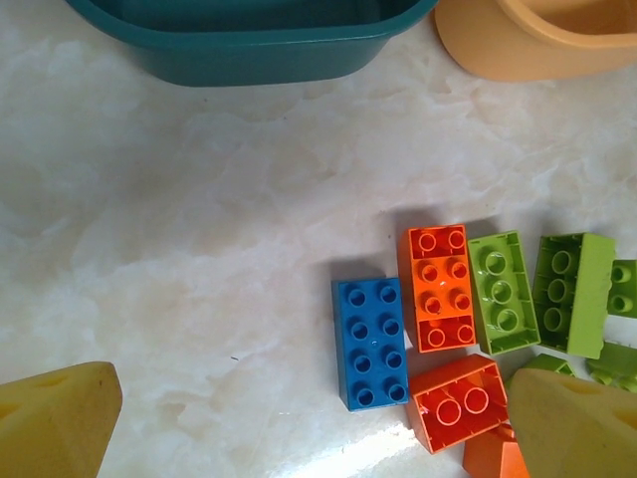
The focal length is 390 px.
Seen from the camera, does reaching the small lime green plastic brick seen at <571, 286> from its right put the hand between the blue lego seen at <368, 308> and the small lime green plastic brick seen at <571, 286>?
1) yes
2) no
2
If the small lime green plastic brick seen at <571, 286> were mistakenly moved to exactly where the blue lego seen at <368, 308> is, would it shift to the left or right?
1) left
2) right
1
